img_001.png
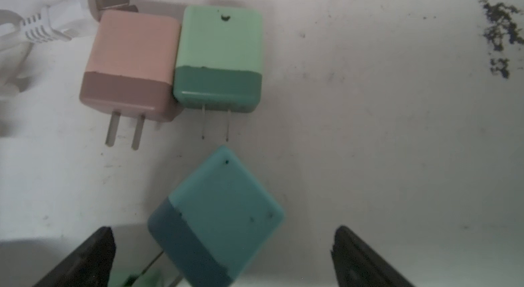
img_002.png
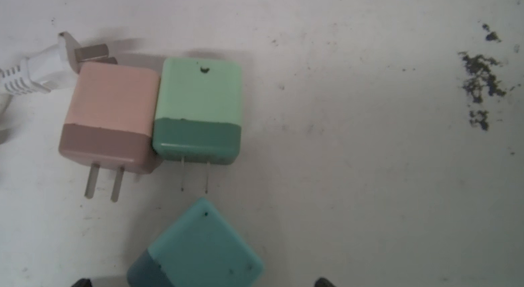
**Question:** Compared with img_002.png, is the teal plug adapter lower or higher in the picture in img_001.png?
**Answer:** higher

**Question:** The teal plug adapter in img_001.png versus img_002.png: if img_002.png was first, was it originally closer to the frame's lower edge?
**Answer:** yes

